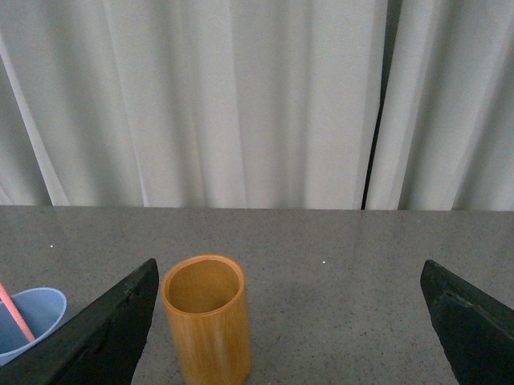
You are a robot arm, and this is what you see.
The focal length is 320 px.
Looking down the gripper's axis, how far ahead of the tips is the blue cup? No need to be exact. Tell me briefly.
Roughly 6 inches.
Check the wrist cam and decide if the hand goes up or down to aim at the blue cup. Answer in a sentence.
The answer is down.
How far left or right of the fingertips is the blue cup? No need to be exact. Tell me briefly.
9 inches to the left, roughly.
